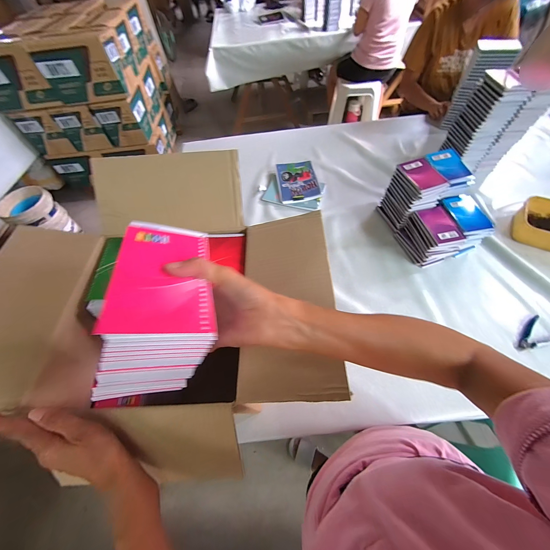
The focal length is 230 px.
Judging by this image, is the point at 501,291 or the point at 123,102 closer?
the point at 501,291

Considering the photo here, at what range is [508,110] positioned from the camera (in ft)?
2.556

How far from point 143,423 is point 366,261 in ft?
2.264

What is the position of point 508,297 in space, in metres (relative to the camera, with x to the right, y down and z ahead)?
(0.656, 0.062, 0.657)

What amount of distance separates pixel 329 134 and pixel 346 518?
1.410m

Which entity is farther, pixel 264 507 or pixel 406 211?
pixel 264 507

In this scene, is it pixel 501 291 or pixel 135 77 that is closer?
pixel 501 291

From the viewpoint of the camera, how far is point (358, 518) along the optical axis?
0.779ft

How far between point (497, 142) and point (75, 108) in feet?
9.033

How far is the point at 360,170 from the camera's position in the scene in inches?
39.58

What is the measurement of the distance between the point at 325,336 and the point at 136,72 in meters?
2.866

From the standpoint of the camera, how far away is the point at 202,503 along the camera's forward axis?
1.101 metres

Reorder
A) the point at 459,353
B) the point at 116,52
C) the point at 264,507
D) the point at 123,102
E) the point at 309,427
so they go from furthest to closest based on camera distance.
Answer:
the point at 123,102
the point at 116,52
the point at 264,507
the point at 309,427
the point at 459,353

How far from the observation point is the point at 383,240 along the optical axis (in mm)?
814

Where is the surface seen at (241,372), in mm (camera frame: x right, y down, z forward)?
(-44, 127, 307)

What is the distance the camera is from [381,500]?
226mm

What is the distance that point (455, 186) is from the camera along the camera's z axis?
0.727 m

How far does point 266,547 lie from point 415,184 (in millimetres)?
1618

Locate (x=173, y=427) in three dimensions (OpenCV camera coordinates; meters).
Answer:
(-0.131, 0.198, 0.303)

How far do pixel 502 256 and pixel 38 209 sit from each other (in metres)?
2.743

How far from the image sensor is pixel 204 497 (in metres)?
1.110

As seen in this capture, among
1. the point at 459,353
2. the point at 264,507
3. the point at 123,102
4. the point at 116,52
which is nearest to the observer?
the point at 459,353

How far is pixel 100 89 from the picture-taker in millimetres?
1742
